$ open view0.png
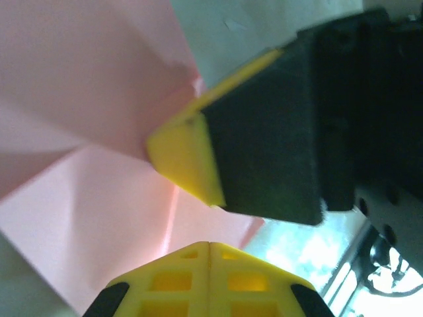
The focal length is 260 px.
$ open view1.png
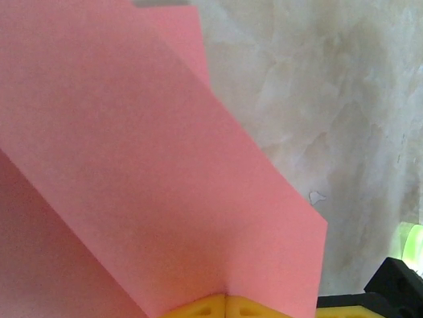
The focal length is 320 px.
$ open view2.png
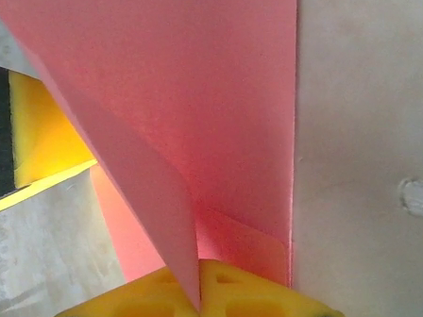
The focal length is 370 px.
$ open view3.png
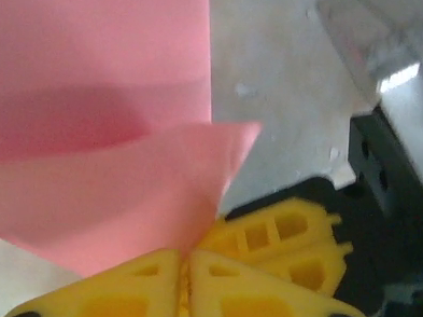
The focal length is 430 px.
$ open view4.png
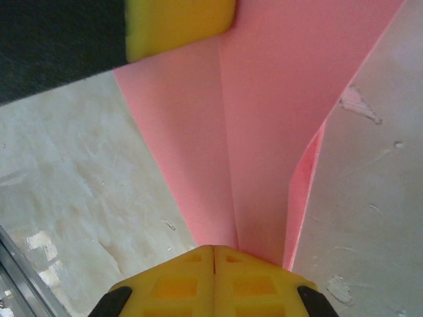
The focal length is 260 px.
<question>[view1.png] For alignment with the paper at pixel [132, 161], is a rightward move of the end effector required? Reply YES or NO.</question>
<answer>NO.</answer>
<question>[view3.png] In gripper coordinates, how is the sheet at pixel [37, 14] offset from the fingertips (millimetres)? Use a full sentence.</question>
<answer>The hand-frame displacement from the fingertips to the sheet at pixel [37, 14] is 36mm left, 49mm up and 33mm forward.</answer>
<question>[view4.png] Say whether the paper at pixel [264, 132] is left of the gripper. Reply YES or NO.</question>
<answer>NO.</answer>
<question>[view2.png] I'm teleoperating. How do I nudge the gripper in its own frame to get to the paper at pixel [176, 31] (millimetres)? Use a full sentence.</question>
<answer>In gripper coordinates, the offset from the fingertips to the paper at pixel [176, 31] is 6mm left, 54mm up and 39mm forward.</answer>
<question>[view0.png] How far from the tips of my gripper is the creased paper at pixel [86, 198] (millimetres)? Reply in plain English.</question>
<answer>Straight-line range from the fingertips to the creased paper at pixel [86, 198]: 50mm.</answer>
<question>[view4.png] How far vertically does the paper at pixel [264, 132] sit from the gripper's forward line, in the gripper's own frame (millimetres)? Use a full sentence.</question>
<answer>In the wrist view, the vertical jog that puts the tool tip in line with the paper at pixel [264, 132] is 44mm up.</answer>
